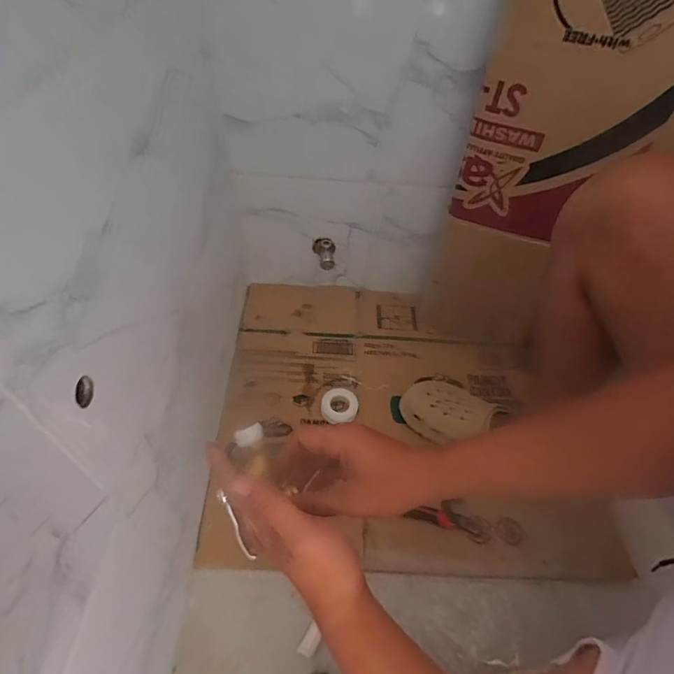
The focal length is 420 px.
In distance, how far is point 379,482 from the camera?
0.356 meters

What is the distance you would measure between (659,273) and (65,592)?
0.567 metres

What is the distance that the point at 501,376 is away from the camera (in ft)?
2.821

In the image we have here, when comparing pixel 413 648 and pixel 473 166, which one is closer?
pixel 413 648

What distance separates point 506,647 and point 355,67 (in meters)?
0.850

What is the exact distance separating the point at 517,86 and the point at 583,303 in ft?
1.063

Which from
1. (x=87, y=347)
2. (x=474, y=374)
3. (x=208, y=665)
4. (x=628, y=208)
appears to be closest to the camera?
(x=87, y=347)

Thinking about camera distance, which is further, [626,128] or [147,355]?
[626,128]

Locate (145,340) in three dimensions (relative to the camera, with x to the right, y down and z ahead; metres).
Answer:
(-0.194, 0.004, 0.425)

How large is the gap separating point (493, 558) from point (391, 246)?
1.998ft

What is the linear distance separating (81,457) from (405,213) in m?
0.706

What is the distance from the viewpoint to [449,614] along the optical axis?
0.577 m

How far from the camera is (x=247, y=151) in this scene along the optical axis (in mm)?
720

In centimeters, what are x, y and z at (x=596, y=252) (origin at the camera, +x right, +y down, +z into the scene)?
(26.5, -8.7, 42.8)

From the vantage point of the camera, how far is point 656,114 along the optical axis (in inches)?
21.32

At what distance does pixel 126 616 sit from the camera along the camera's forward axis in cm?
41.4

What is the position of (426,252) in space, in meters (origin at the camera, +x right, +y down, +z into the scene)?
(0.195, -0.185, 0.908)

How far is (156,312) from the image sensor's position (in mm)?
450

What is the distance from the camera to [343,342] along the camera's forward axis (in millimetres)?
897

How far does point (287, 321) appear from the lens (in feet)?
2.998

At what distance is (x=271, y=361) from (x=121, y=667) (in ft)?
1.705

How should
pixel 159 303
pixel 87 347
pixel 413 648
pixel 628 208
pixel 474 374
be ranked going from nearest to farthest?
pixel 413 648
pixel 87 347
pixel 628 208
pixel 159 303
pixel 474 374

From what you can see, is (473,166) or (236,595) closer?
(236,595)
